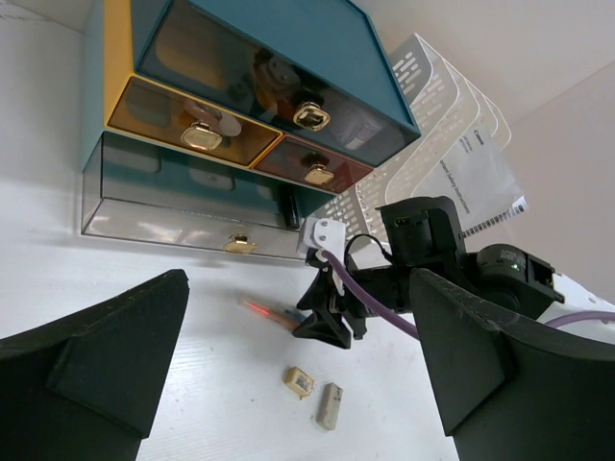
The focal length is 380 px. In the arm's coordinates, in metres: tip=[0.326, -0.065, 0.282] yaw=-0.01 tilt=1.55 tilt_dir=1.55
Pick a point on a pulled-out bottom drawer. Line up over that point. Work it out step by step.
Pulled-out bottom drawer: at (148, 192)
Spot straight below the gripper: (94, 408)
Gap right in the picture ≈ -0.018 m (as if seen from straight overhead; perspective puts the point's pixel right of the landing spot)
Gap up in the picture ≈ 0.236 m
Picture right, in the arm's axes = (cos(yaw), sin(yaw)) = (cos(-0.01), sin(-0.01)) = (1.000, -0.010)
Picture up, in the arm's axes = (-sin(yaw), cos(yaw)) = (0.010, 1.000)
Move = gap right × picture right + gap up × picture up = -0.018 × (1.000, -0.010) + 0.236 × (0.010, 1.000) = (-0.016, 0.236) m
Target = tip + move = (0.326, -0.065) + (-0.016, 0.236) = (0.310, 0.171) m
Distance to move = √((-0.016)² + 0.236²) = 0.237 m
Already lined up (within 0.02 m)? 0.237 ≥ 0.02, so no
